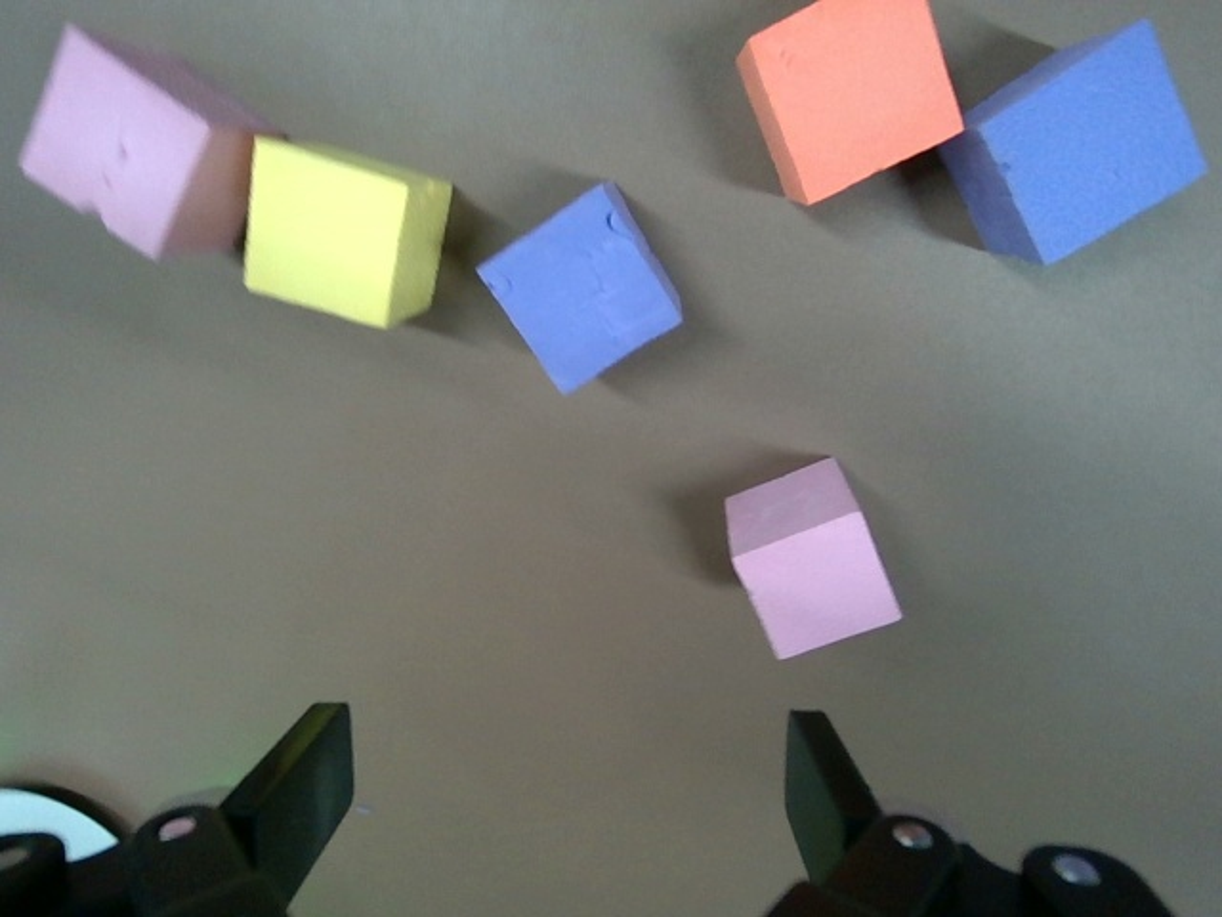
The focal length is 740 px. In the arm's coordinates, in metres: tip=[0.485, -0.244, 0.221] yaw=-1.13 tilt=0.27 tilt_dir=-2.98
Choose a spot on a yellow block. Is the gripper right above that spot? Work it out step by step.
Yellow block: at (346, 230)
Where the gripper would land: (629, 436)
Gap right in the image ≈ -0.109 m
Gap up in the image ≈ 0.104 m
Image right, in the arm's axes = (cos(yaw), sin(yaw)) = (cos(-1.13), sin(-1.13)) = (0.427, -0.904)
Image up, in the arm's axes = (-sin(yaw), cos(yaw)) = (0.904, 0.427)
Move = gap right * image right + gap up * image up = -0.109 * (0.427, -0.904) + 0.104 * (0.904, 0.427) = (0.047, 0.143) m
Goal = tip + move = (0.485, -0.244) + (0.047, 0.143) = (0.532, -0.101) m
Distance to move = sqrt(0.047^2 + 0.143^2) = 0.151 m
Lined up (within 0.02 m)? 0.151 >= 0.02, so no
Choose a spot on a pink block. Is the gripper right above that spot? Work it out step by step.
Pink block: at (808, 564)
Where the gripper would land: (629, 436)
Gap right in the image ≈ 0.082 m
Gap up in the image ≈ -0.039 m
Image right, in the arm's axes = (cos(yaw), sin(yaw)) = (cos(-1.13), sin(-1.13)) = (0.427, -0.904)
Image up, in the arm's axes = (-sin(yaw), cos(yaw)) = (0.904, 0.427)
Move = gap right * image right + gap up * image up = 0.082 * (0.427, -0.904) + (-0.039) * (0.904, 0.427) = (0.000, -0.091) m
Goal = tip + move = (0.485, -0.244) + (0.000, -0.091) = (0.485, -0.335) m
Distance to move = sqrt(0.000^2 + (-0.091)^2) = 0.091 m
Lined up (within 0.02 m)? 0.091 >= 0.02, so no
